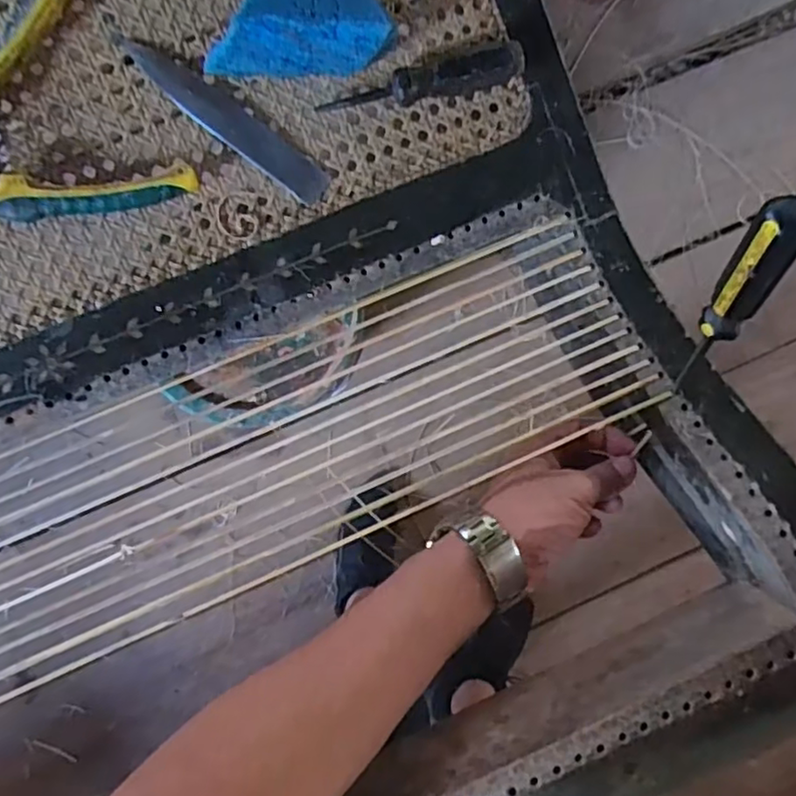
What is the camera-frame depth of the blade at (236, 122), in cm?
40.2
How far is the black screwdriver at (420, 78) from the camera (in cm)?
40.3
